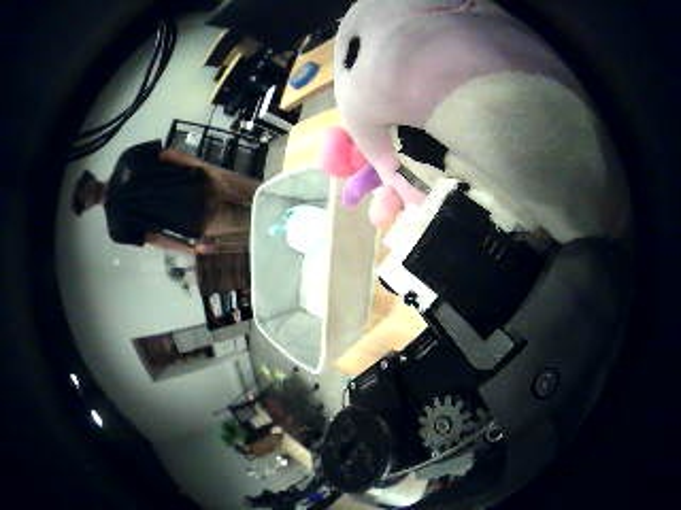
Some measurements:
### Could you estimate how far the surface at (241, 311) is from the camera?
227.7 centimeters

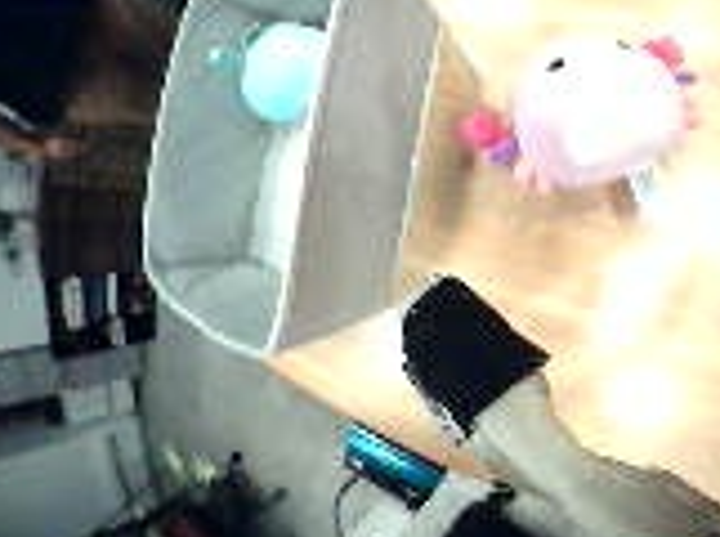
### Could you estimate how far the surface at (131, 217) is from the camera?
195.4 centimeters

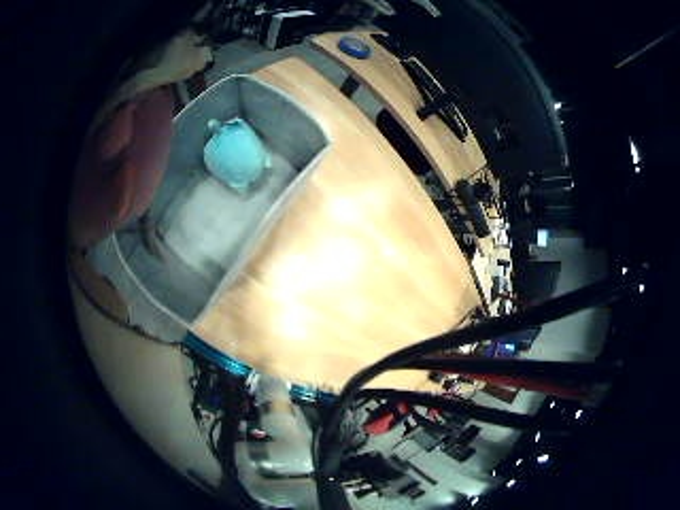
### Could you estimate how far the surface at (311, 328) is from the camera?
35.2 centimeters

